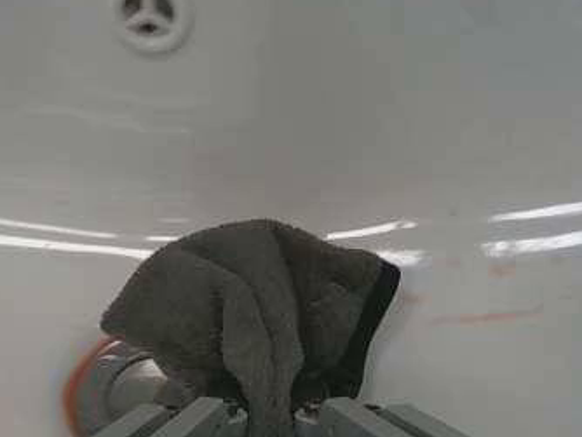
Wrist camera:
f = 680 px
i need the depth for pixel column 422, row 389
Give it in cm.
23.1
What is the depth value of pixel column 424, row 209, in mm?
250
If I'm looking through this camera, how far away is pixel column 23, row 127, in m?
0.249
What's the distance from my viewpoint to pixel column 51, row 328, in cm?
25.5
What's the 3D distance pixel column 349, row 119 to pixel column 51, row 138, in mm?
111
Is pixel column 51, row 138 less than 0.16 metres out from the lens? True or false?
false
